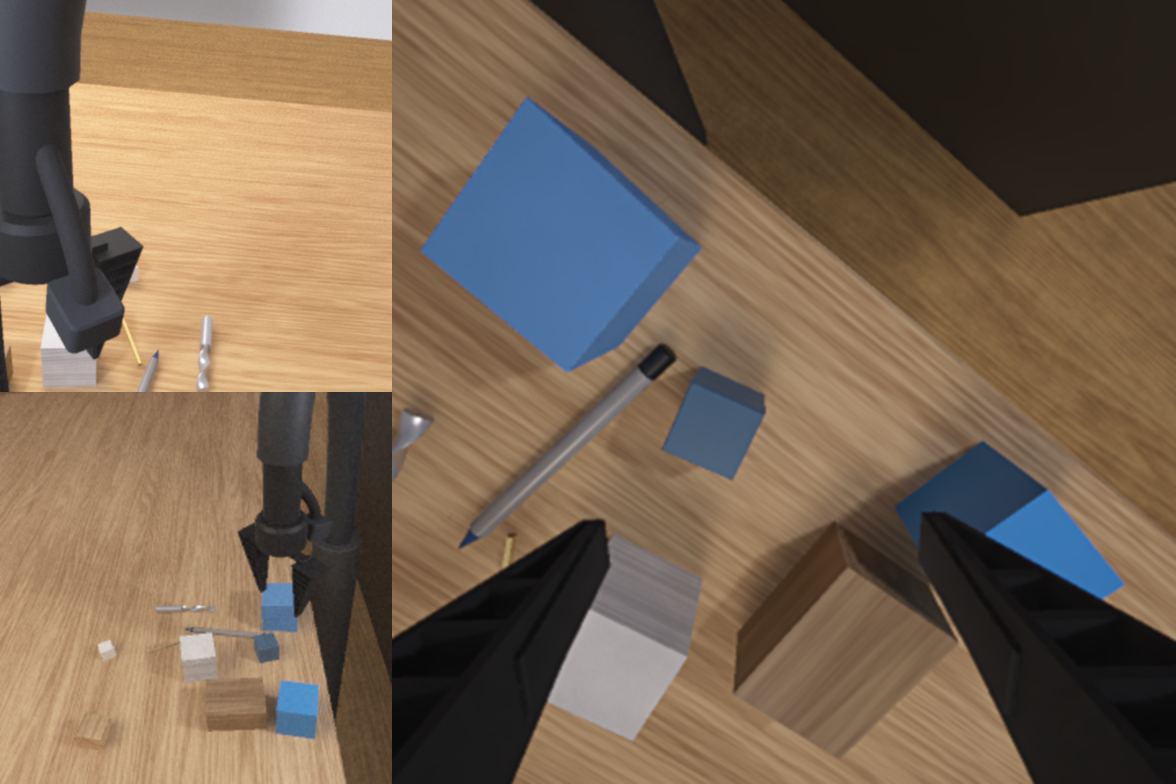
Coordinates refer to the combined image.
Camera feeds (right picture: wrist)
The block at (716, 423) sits 17.2 cm from the camera.
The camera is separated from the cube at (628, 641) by 17.3 cm.
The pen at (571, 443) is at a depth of 19.2 cm.
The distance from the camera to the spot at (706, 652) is 23.3 cm.
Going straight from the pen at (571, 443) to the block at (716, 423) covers 6.9 cm.
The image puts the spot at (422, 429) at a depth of 19.1 cm.
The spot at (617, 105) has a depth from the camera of 17.1 cm.
